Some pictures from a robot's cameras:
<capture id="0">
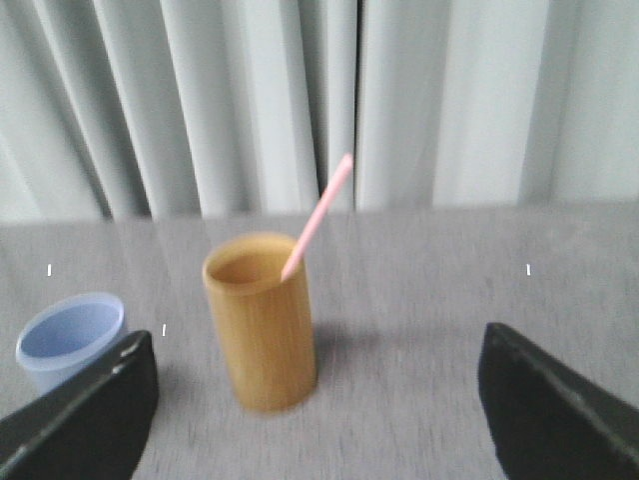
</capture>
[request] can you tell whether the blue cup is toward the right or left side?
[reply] left
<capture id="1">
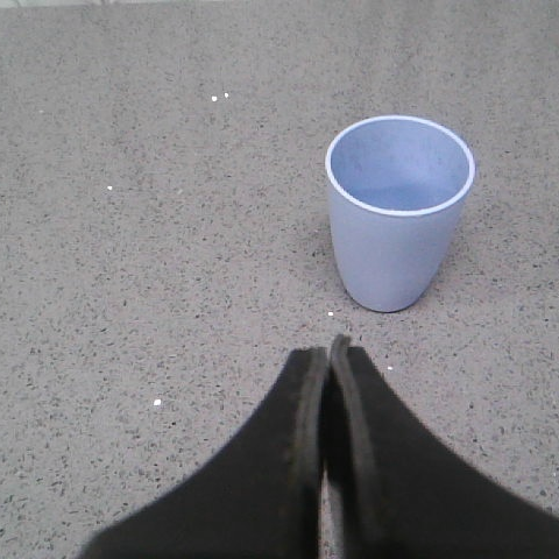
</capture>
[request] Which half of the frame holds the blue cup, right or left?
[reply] right
